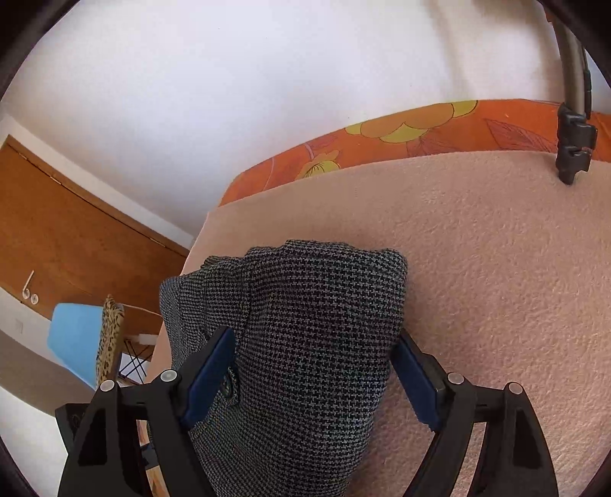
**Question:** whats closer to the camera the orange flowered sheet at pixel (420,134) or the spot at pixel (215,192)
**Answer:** orange flowered sheet at pixel (420,134)

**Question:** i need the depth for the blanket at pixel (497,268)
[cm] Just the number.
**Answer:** 9.4

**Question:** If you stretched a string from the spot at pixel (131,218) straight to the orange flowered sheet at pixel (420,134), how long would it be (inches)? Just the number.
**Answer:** 63.3

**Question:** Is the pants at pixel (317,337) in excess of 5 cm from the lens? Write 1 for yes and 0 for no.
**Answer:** 1

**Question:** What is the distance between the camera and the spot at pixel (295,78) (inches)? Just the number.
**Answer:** 8.0

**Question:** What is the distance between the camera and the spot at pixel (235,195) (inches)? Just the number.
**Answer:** 16.2

